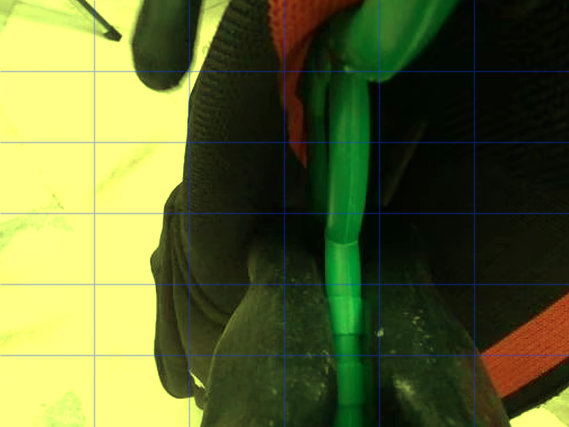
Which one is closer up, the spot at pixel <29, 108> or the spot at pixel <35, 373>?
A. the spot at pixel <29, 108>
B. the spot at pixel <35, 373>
B.
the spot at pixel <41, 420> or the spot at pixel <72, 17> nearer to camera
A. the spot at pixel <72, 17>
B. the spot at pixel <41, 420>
B.
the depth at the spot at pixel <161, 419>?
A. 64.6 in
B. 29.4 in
B.
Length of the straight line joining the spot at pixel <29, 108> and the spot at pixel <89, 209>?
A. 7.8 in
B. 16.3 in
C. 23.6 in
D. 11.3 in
D.
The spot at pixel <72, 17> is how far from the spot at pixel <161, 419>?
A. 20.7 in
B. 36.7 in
B.
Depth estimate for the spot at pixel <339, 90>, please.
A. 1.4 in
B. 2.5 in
B.
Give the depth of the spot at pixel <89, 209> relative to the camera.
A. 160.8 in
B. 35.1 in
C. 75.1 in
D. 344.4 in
B.
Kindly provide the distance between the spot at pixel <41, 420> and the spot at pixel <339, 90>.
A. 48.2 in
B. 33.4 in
B.
